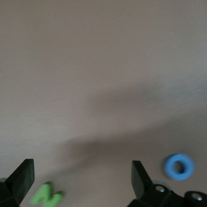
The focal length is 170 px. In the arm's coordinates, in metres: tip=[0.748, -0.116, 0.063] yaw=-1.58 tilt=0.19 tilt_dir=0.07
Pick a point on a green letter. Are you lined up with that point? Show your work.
Green letter: at (45, 195)
Going straight down, the gripper lands at: (87, 155)
Error right in the image ~ -0.057 m
Error up in the image ~ -0.053 m
Image right, in the arm's axes = (cos(yaw), sin(yaw)) = (cos(-1.58), sin(-1.58)) = (-0.009, -1.000)
Image up, in the arm's axes = (-sin(yaw), cos(yaw)) = (1.000, -0.009)
Move = error right * image right + error up * image up = -0.057 * (-0.009, -1.000) + (-0.053) * (1.000, -0.009) = (-0.052, 0.057) m
New position = tip + move = (0.748, -0.116) + (-0.052, 0.057) = (0.696, -0.059) m
Length of the move = sqrt((-0.052)**2 + 0.057**2) = 0.077 m
Lined up (within 0.02 m)? 0.077 >= 0.02, so no
